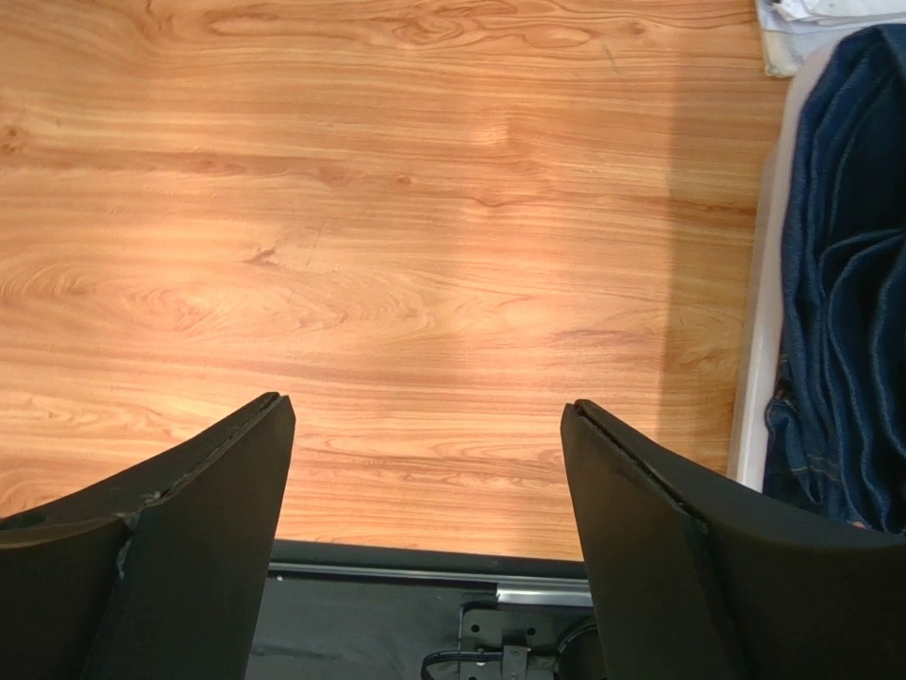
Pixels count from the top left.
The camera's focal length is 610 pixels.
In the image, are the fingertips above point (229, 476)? yes
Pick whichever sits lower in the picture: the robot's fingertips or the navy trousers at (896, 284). the robot's fingertips
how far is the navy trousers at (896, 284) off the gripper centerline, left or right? 0.197 m to the right
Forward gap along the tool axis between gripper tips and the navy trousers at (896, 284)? about 0.096 m
